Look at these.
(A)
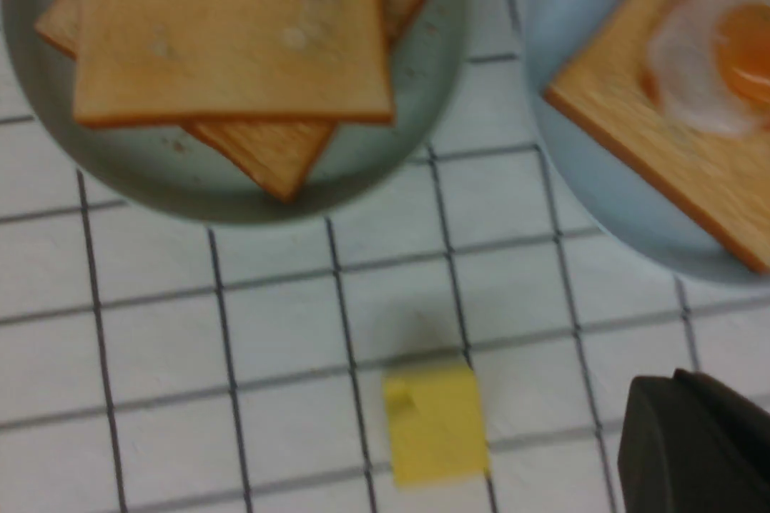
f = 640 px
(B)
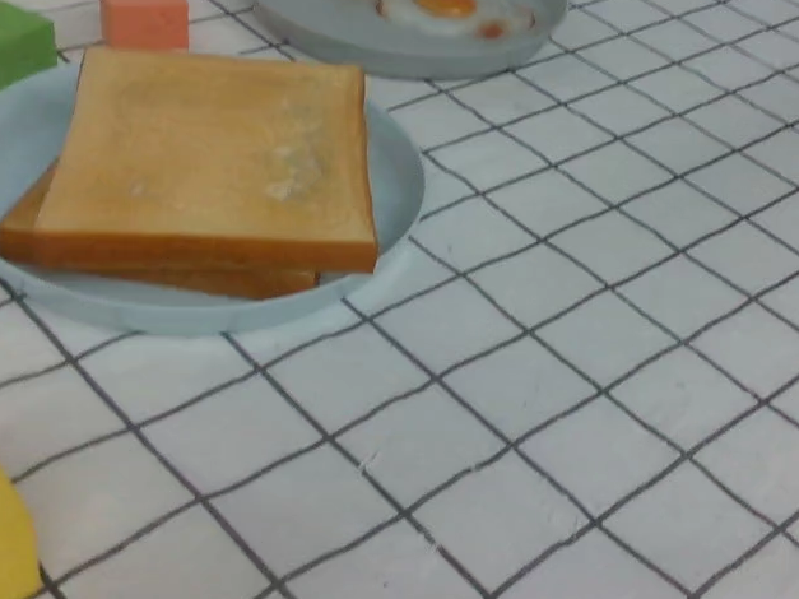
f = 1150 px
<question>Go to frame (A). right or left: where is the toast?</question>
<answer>right</answer>
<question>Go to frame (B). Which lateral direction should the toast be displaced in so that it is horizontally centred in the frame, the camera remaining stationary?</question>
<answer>right</answer>
